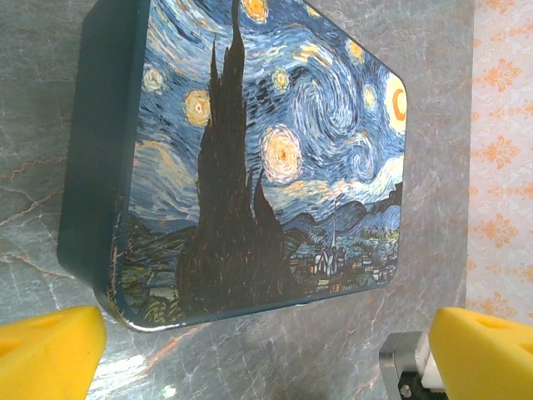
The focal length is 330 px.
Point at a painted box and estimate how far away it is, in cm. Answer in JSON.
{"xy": [234, 181], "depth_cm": 11.3}
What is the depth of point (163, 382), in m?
0.177
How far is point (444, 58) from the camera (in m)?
0.472
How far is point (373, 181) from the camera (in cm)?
18.0
